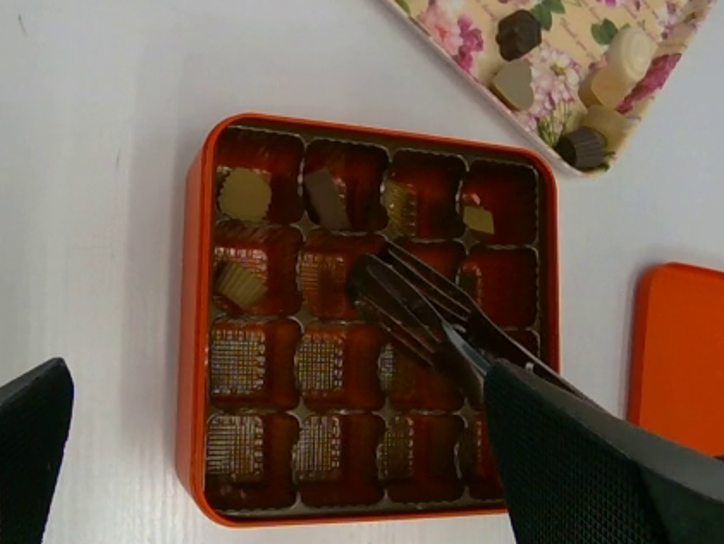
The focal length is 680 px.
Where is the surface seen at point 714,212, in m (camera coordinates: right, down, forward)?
(0.234, -0.039, 0.476)

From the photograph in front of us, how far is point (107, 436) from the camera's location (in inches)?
12.21

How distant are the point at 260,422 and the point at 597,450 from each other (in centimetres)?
24.6

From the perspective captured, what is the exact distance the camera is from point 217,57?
353 mm

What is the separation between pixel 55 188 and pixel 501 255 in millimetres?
232

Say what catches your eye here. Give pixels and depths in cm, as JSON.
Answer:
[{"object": "orange grid box", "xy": [203, 315], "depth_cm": 28.3}]

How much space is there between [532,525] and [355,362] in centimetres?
22.8

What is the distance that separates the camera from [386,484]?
13.11 inches

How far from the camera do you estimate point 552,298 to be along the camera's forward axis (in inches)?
13.84

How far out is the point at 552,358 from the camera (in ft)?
1.140

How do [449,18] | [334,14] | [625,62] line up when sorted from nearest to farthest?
[334,14] < [449,18] < [625,62]

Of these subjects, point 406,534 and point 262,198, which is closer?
point 262,198

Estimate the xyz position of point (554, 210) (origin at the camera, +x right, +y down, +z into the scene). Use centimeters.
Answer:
(9.7, -3.1, 35.5)

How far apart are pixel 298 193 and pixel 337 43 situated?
0.098 metres

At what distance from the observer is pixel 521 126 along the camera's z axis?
40.7 centimetres

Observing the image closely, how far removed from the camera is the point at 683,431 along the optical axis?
0.441 meters

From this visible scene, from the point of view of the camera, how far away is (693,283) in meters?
0.456

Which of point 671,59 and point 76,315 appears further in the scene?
point 671,59
